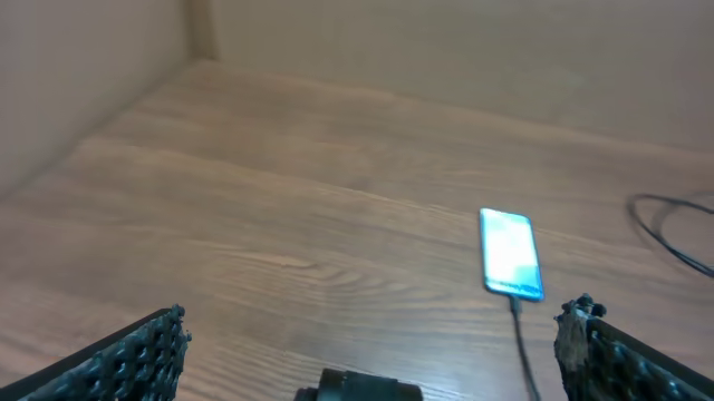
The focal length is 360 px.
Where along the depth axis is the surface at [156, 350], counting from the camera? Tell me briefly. Somewhere near 8.2 cm.
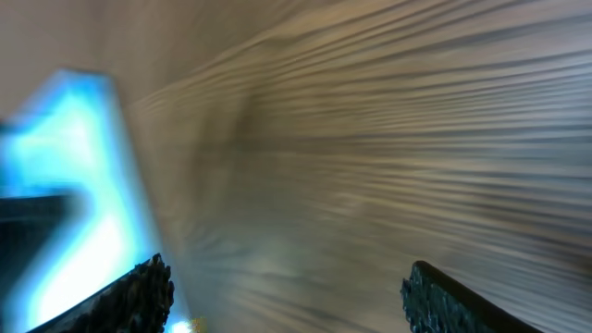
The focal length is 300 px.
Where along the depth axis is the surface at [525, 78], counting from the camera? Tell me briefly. Somewhere near 9.8 cm.
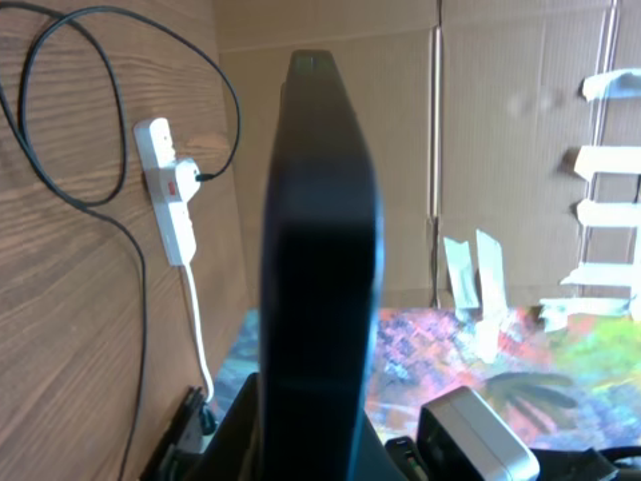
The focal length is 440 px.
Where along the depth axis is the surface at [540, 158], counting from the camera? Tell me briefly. Somewhere near 90.6 cm.
